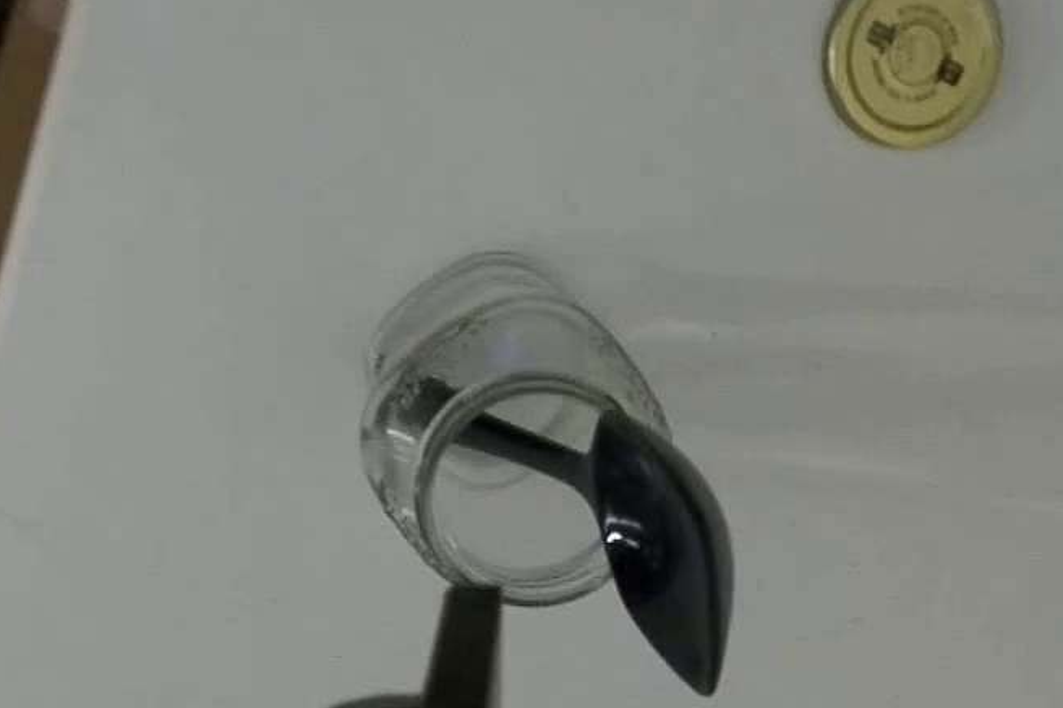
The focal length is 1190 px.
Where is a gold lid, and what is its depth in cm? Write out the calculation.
Location: (916, 49)
Edges: (825, 52), (1002, 52)
Size in pixels = 1002 − 825 = 177 px
Actual size ≈ 6.8 cm
Depth = focal length × actual size ÷ size in pixels = 1190 × 6.8 ÷ 177 = 45.7 cm
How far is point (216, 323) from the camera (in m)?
0.447
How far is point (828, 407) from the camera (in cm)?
49.0
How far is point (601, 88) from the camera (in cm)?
43.7
